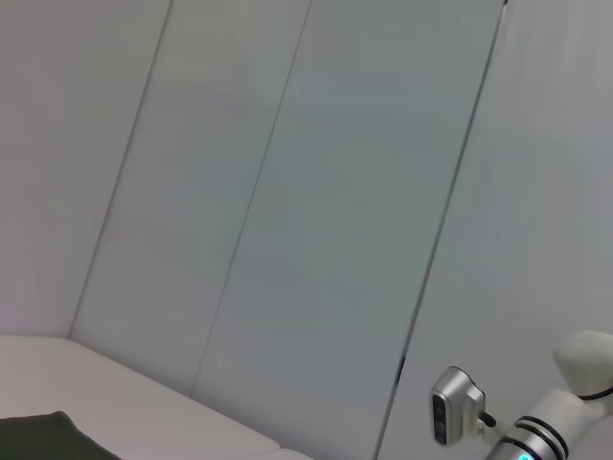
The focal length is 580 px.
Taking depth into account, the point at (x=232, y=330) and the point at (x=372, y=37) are 57.4 cm apart.
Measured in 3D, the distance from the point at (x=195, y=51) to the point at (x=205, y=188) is 30.1 cm.
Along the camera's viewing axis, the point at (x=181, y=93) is 120.5 cm out.
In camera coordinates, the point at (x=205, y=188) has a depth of 112.9 cm.
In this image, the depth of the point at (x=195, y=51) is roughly 120.9 cm.
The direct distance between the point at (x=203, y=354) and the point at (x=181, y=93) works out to 53.2 cm.
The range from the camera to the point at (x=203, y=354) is 105.5 cm.
